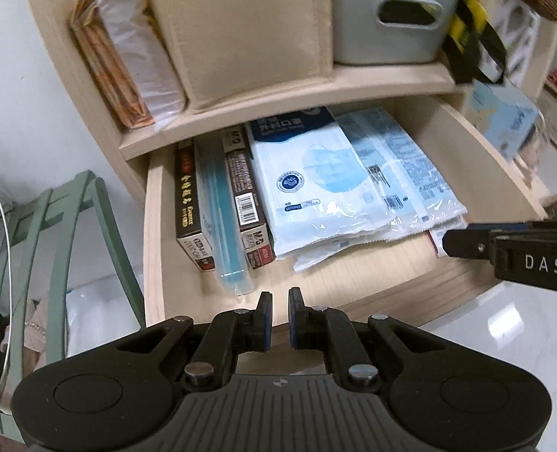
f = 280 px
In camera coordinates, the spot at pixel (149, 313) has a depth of 16.9cm.
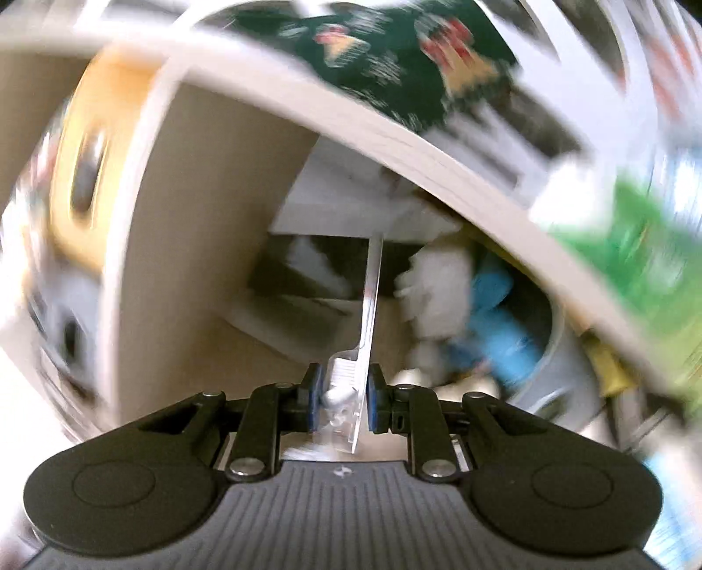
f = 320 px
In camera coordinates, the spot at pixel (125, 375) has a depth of 24.0cm.
